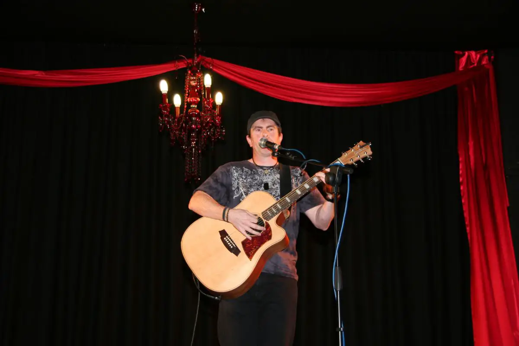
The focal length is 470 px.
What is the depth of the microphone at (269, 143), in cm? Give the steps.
Opposite edges: (260, 138), (280, 148)
Physical size across the line of sight ≈ 13.0 cm
Apparent size = sqrt((280 - 260)^2 + (148 - 138)^2) = 22 px
Depth = focal length * physical size / apparent size = 470 * 13.0 / 22 = 277.7 cm
